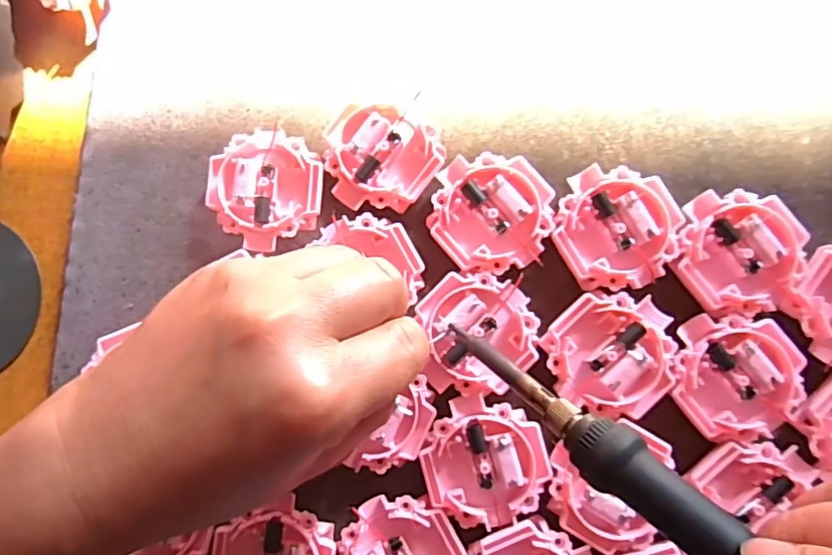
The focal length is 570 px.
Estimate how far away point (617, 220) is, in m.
0.24
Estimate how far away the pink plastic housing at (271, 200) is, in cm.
26.3
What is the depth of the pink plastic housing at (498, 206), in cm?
25.4
